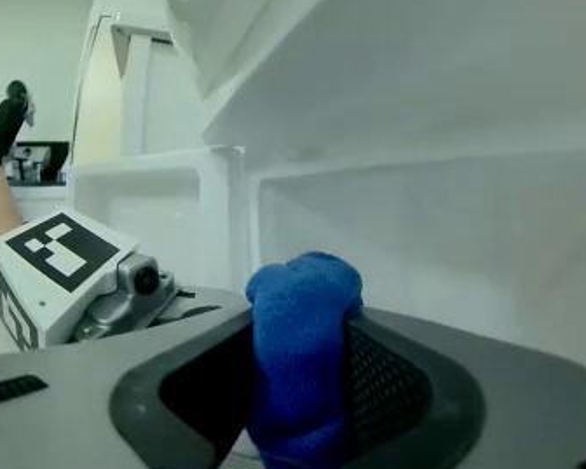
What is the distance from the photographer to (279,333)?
94mm

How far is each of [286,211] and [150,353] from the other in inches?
6.53

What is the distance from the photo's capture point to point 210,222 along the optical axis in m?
0.23

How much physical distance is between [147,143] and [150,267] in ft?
2.03

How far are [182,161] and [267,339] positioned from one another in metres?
0.19

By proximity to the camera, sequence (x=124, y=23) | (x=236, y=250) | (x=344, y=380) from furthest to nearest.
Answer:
(x=124, y=23) → (x=236, y=250) → (x=344, y=380)

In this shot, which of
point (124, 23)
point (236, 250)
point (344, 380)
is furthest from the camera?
point (124, 23)

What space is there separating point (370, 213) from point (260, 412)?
19.5 cm

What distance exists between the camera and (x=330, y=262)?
109 millimetres

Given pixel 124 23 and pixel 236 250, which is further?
pixel 124 23

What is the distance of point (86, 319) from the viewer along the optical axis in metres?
0.12

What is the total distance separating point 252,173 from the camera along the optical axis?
8.42 inches

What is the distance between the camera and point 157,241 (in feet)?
1.04

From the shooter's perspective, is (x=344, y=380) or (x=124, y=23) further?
(x=124, y=23)

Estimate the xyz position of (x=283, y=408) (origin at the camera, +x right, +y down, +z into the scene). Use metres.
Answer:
(-0.003, 0.066, 0.094)

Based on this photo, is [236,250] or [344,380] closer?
[344,380]

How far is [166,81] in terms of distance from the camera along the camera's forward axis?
61.3 cm

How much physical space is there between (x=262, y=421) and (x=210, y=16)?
0.17 m

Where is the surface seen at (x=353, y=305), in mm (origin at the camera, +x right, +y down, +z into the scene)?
(23, 29, 104)

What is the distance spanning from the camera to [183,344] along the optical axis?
0.260 ft

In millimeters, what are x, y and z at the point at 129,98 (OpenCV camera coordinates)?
(-441, -346, 570)

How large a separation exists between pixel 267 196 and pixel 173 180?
111 millimetres

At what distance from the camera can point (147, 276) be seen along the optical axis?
153 mm
